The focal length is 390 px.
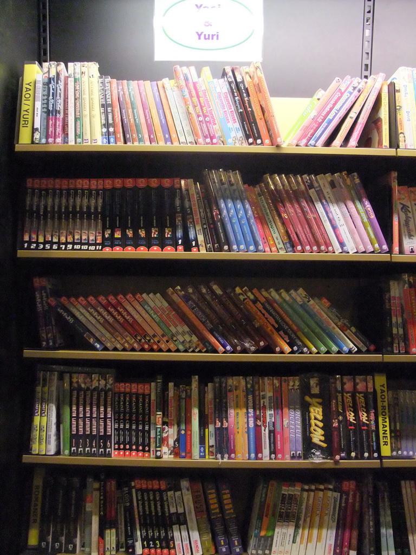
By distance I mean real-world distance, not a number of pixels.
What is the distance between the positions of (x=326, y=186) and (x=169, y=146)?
0.53 m

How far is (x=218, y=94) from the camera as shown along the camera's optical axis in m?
1.27

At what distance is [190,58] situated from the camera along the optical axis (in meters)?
1.52

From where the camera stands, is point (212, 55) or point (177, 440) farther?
point (212, 55)

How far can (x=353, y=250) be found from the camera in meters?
1.26

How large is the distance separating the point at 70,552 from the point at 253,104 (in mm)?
1526

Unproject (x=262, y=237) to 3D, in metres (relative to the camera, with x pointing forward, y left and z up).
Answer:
(1.27, -0.18, 0.13)

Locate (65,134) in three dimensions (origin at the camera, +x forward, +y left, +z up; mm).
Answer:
(1248, 452, 453)

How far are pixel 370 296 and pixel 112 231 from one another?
91cm

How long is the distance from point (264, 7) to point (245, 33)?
13cm

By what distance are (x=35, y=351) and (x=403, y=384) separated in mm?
1291

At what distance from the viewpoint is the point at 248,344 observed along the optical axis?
4.11ft

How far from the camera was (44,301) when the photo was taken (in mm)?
1289

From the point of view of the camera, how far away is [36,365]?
1346 mm

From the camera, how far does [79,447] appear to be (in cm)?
124

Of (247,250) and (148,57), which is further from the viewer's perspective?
(148,57)

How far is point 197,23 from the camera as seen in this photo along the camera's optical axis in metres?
1.53

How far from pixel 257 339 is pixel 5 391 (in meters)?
0.80

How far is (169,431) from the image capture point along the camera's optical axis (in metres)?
1.25

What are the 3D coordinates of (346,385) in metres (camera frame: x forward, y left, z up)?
(1.28, -0.45, -0.35)
